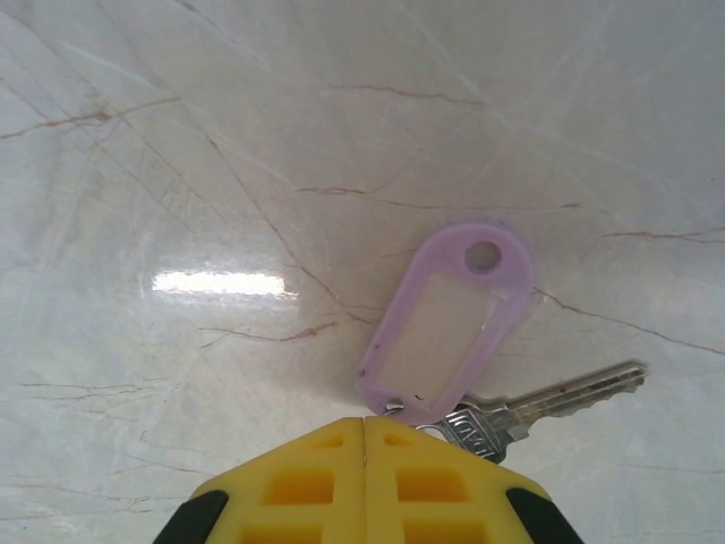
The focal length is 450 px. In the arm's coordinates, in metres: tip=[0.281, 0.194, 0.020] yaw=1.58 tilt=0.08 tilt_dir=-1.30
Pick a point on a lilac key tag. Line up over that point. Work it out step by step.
Lilac key tag: at (465, 291)
Where the gripper would land: (367, 407)
Gap right in the picture ≈ 0.019 m
Gap up in the picture ≈ 0.032 m
Picture right, in the arm's axes = (cos(yaw), sin(yaw)) = (cos(1.58), sin(1.58)) = (-0.009, 1.000)
Picture up, in the arm's axes = (-sin(yaw), cos(yaw)) = (-1.000, -0.009)
Move = gap right · picture right + gap up · picture up = 0.019 · (-0.009, 1.000) + 0.032 · (-1.000, -0.009) = (-0.032, 0.019) m
Goal = tip + move = (0.281, 0.194) + (-0.032, 0.019) = (0.249, 0.213) m
Distance to move = √((-0.032)² + 0.019²) = 0.037 m
Lined up before the move (within 0.02 m)? 0.037 ≥ 0.02, so no
